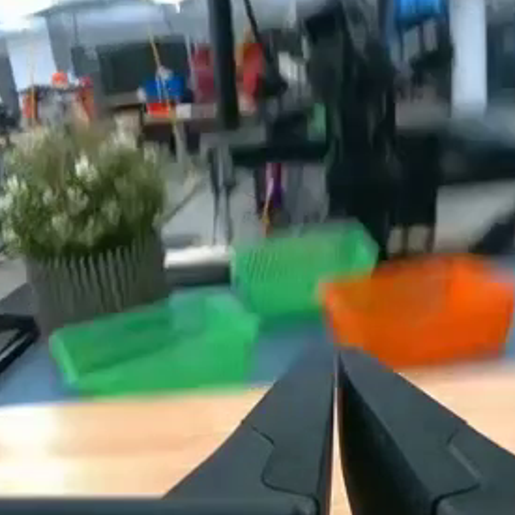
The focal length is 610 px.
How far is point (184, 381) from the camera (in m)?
0.502
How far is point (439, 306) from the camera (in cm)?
50.3
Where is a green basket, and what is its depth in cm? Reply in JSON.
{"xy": [287, 263], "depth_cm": 68.1}
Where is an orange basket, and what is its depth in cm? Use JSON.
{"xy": [426, 313], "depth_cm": 49.5}
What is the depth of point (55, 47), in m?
4.008
